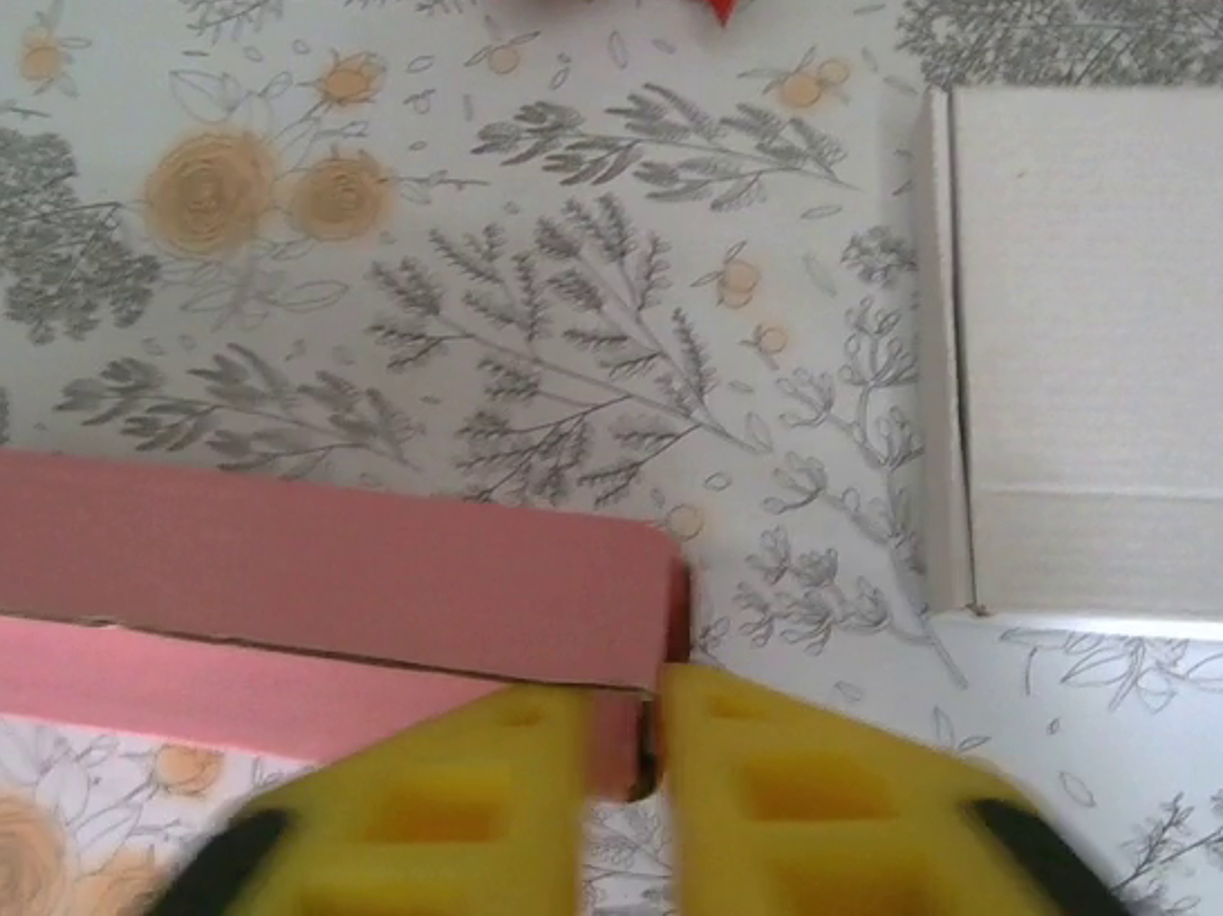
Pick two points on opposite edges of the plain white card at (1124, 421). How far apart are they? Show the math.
Physical span ≈ 12.7 cm
Edge pixels: (1124, 88), (1124, 617)
Span in pixels = 617 − 88 = 529 px
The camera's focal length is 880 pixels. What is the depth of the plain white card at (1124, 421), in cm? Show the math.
Depth = focal length × physical span / span in pixels = 880 × 12.7 / 529 = 21.1 cm
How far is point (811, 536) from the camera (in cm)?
22.9
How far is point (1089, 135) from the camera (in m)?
0.213
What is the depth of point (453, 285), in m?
0.252
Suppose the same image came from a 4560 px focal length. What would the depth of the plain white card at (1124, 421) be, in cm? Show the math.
Depth = focal length × physical span / span in pixels = 4560 × 12.7 / 529 = 109.5 cm
